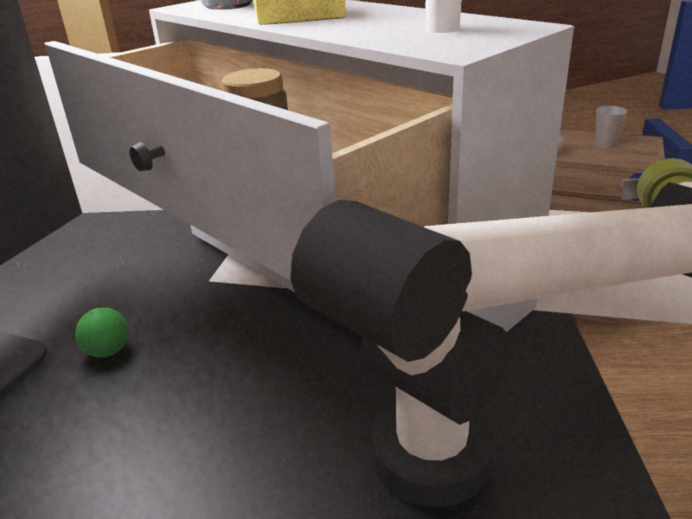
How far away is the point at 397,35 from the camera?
1.960 feet

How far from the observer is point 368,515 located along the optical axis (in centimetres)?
52.5

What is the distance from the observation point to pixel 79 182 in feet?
4.538

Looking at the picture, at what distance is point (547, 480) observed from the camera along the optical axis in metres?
0.545

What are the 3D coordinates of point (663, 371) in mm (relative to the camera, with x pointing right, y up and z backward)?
(872, -308, -1710)

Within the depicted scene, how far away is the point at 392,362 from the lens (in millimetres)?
472

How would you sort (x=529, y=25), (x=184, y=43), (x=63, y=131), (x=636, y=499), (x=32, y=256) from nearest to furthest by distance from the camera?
(x=636, y=499) → (x=529, y=25) → (x=184, y=43) → (x=32, y=256) → (x=63, y=131)

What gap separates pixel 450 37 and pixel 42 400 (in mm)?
559

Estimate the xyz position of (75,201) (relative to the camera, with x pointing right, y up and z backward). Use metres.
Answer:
(-0.363, 0.078, -0.835)

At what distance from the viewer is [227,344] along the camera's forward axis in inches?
28.72

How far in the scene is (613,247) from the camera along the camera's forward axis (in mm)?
479

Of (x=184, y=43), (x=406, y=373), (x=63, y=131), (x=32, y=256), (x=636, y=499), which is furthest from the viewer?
(x=63, y=131)

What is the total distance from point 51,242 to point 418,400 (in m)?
0.712

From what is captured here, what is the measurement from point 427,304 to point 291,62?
16.01 inches

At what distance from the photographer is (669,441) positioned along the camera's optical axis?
1503 millimetres

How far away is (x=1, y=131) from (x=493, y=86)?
0.553 m

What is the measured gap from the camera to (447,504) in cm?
52.3

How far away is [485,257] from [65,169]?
61.5cm

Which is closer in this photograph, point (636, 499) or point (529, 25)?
point (636, 499)

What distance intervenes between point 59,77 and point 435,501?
2.004 ft

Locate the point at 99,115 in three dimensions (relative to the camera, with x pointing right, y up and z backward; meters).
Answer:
(-0.268, 0.157, -0.676)

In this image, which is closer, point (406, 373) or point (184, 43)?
point (406, 373)
